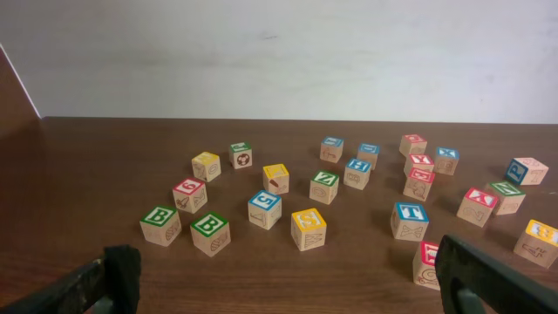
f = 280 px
**Question:** How wide is the cube seen at (210, 228), so I know how far to open the claw? Tell me briefly.
**Answer:** The span of the cube seen at (210, 228) from edge to edge is 4.5 centimeters.

**Question:** what is distance of the block seen at (309, 226) to the camera
Tell me briefly.
**Answer:** The depth of the block seen at (309, 226) is 30.2 centimeters.

**Question:** Tell me the distance from the viewpoint to the cube seen at (210, 228). Tell me briefly.
**Answer:** Seen from the camera, the cube seen at (210, 228) lies at a depth of 30.0 centimeters.

